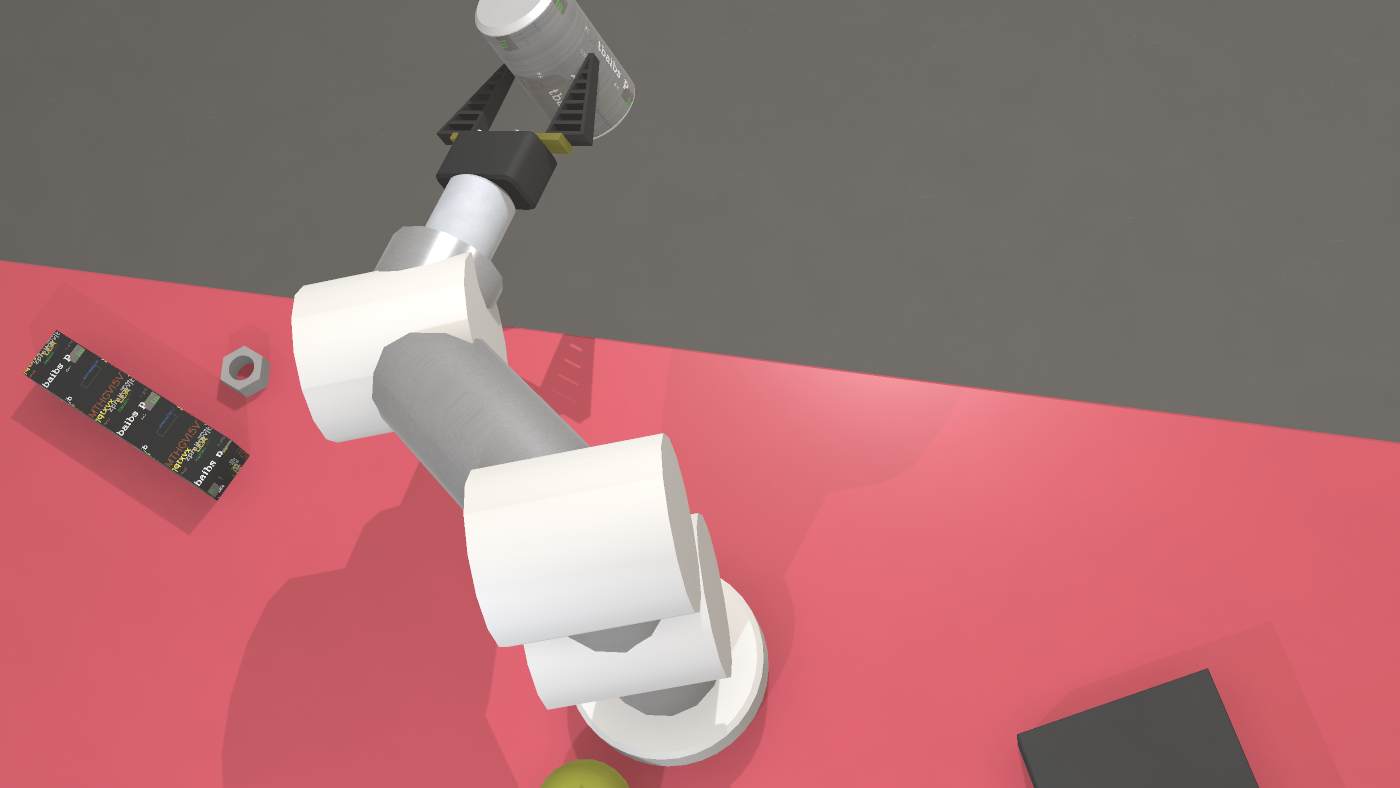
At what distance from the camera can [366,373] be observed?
1.207m

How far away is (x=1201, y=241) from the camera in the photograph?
7.243 ft

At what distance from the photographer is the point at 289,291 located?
2380mm

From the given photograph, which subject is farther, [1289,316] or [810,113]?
[810,113]

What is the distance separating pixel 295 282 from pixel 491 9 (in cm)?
113.1

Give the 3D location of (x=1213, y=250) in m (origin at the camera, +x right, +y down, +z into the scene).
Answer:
(0.592, -0.165, 2.201)

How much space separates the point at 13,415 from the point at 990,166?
1213mm

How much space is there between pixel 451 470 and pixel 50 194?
1548 millimetres

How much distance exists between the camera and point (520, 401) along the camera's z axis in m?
1.148

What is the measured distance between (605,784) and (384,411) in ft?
0.968

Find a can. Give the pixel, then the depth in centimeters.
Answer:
(555, 54), 132.0 centimeters

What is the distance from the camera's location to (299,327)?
121.5 cm

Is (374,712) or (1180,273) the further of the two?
(1180,273)

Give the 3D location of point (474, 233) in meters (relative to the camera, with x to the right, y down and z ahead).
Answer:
(-0.150, -0.107, 1.271)

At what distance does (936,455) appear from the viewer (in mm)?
1381

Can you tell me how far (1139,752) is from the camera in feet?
4.087

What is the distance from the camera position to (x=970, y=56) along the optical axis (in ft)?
7.679
